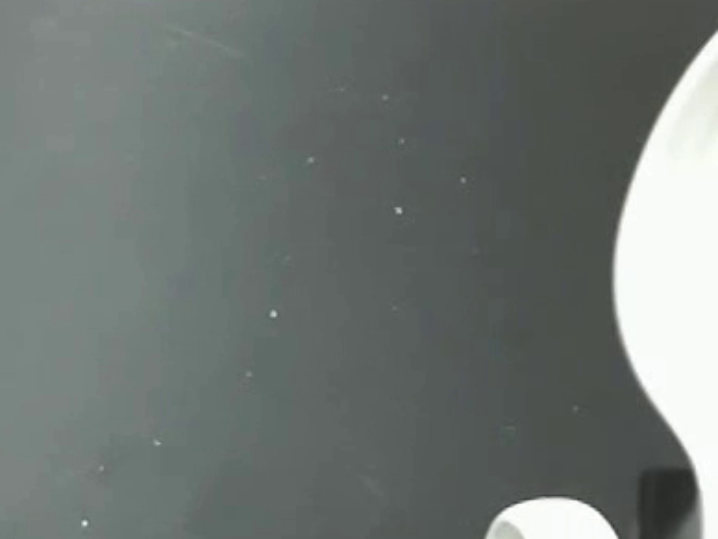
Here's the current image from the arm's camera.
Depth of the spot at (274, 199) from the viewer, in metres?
0.408 metres
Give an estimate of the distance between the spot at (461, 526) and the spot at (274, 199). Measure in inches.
4.5 inches
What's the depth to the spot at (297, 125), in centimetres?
42.6 centimetres
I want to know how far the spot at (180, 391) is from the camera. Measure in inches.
14.3 inches
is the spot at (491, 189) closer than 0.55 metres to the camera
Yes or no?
yes
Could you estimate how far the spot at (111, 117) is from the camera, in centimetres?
41.3 centimetres
